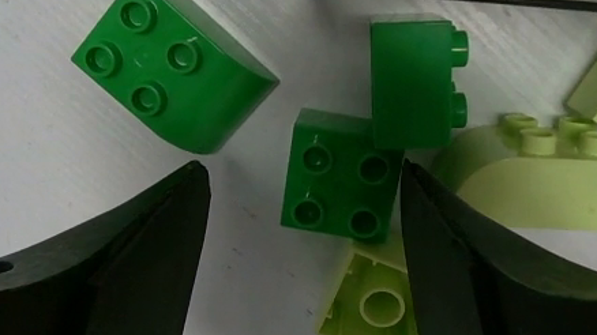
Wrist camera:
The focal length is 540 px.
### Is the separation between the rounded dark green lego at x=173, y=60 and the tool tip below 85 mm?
yes

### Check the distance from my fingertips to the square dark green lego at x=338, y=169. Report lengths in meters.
0.010 m

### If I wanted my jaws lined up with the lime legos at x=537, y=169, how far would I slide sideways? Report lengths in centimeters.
right 5.9 cm

